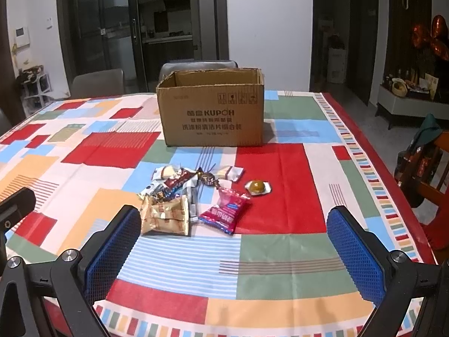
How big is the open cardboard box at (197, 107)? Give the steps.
Real span ≈ 22.9 cm
Edges: (158, 108), (264, 106)
Span in the image = sqrt((264 - 158)^2 + (108 - 106)^2) = 106 px
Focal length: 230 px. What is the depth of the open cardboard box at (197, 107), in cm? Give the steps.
Distance from the camera = focal length * real span / span in the image = 230 * 22.9 / 106 = 49.7 cm
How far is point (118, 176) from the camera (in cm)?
44.3
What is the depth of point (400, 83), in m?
1.87
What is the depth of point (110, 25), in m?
1.58
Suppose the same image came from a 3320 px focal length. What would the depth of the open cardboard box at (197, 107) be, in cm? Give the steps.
Distance from the camera = focal length * real span / span in the image = 3320 * 22.9 / 106 = 717.2 cm
